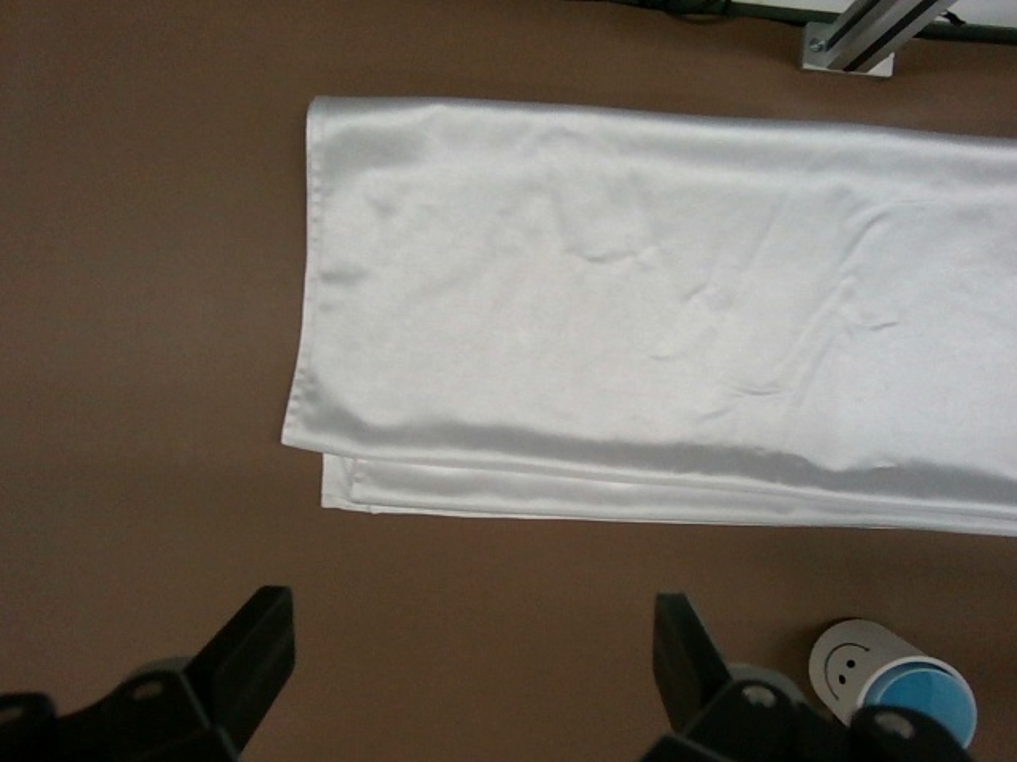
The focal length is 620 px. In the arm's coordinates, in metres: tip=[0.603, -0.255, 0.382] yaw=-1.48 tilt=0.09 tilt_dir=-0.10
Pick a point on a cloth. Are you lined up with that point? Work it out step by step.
Cloth: pixel (580, 313)
Spot straight below the gripper: (496, 457)
Gap right in the image ≈ 0.078 m
Gap up in the image ≈ 0.124 m
Image right, in the arm's axes = (cos(yaw), sin(yaw)) = (cos(-1.48), sin(-1.48)) = (0.091, -0.996)
Image up, in the arm's axes = (-sin(yaw), cos(yaw)) = (0.996, 0.091)
Move = gap right × image right + gap up × image up = 0.078 × (0.091, -0.996) + 0.124 × (0.996, 0.091) = (0.131, -0.066) m
Target = tip + move = (0.603, -0.255) + (0.131, -0.066) = (0.734, -0.321) m
Length of the move = √(0.131² + (-0.066)²) = 0.147 m
Lined up (within 0.02 m)? 0.147 ≥ 0.02, so no
